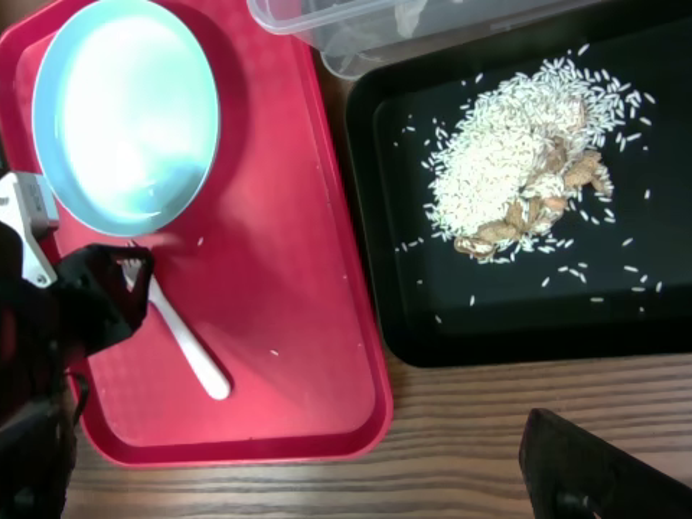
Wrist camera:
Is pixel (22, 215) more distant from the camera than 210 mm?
Yes.
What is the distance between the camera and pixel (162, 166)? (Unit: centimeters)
About 36.6 cm.
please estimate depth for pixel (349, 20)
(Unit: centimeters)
About 23.5 cm.
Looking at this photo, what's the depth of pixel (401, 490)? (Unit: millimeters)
About 355 mm.
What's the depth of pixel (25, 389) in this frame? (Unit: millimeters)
About 232 mm.
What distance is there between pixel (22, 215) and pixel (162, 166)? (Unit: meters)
About 0.119 m.
